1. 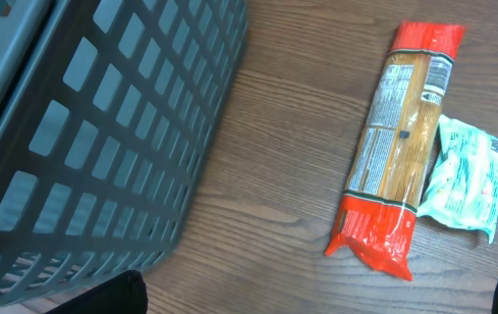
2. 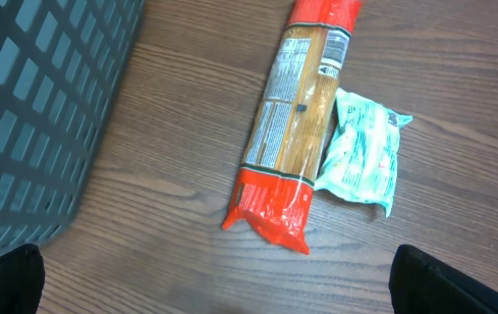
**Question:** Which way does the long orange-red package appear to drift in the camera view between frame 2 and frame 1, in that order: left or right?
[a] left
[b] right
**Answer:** b

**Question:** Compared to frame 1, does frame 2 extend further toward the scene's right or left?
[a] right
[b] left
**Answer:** a

